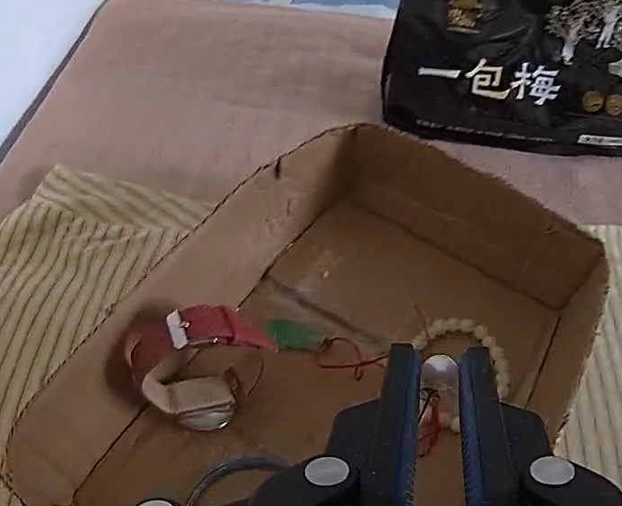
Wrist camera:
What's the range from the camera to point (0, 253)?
0.309 metres.
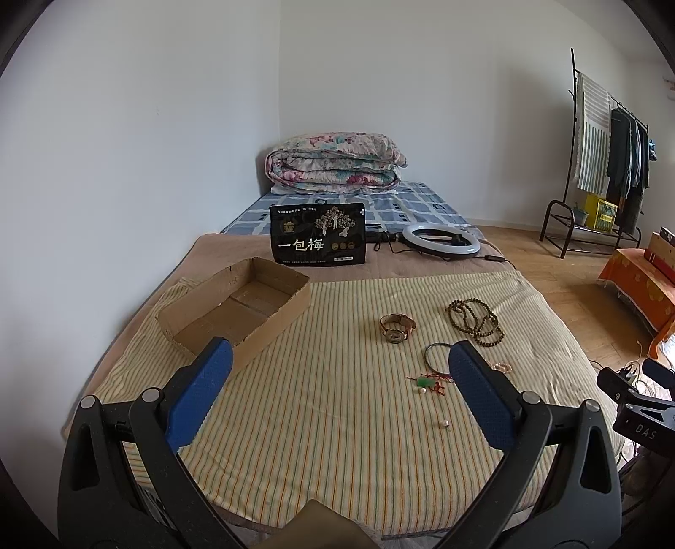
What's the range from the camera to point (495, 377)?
0.075 metres.
